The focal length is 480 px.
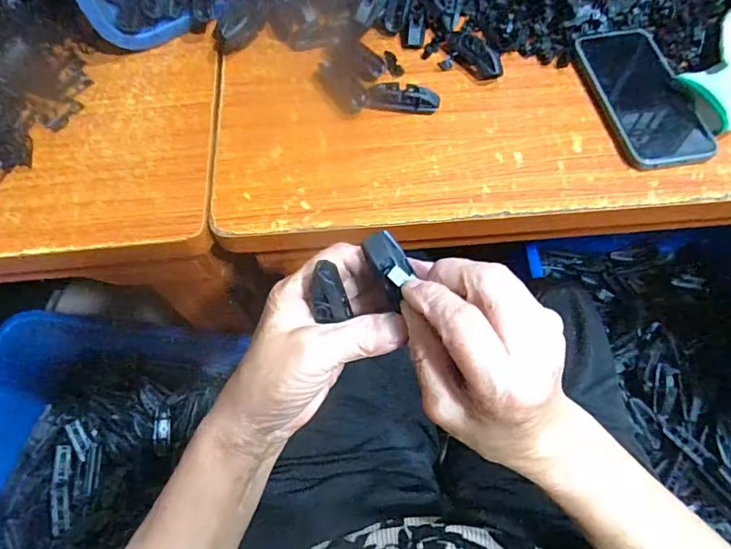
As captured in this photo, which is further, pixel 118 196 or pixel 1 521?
pixel 1 521

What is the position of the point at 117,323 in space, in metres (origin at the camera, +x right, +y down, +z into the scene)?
(-0.389, 0.078, 0.748)

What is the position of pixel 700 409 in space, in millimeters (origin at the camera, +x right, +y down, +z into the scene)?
(479, 193, 682)

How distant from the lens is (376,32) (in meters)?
0.511

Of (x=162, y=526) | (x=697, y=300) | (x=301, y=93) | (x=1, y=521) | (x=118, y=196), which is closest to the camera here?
(x=162, y=526)

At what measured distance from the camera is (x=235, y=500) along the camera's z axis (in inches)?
11.55

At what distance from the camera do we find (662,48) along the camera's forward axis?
49.1cm

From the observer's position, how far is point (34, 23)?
0.518 m

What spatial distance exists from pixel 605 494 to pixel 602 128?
1.070 ft

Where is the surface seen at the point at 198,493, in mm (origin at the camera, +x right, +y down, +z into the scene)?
(-99, 129, 281)

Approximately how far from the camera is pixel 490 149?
440 mm

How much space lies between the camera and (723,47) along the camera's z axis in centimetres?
45.6

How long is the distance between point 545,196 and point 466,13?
0.833 feet

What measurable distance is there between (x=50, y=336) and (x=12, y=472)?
0.209 metres

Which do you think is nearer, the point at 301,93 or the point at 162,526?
the point at 162,526

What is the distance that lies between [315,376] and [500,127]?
31.6 centimetres

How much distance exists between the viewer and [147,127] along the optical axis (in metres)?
0.469

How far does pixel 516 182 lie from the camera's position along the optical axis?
16.49 inches

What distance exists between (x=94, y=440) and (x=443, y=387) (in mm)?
677

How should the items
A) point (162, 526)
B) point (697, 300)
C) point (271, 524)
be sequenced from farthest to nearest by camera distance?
point (697, 300) > point (271, 524) > point (162, 526)

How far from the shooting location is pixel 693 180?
0.420 m

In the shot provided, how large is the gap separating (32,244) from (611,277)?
866 mm
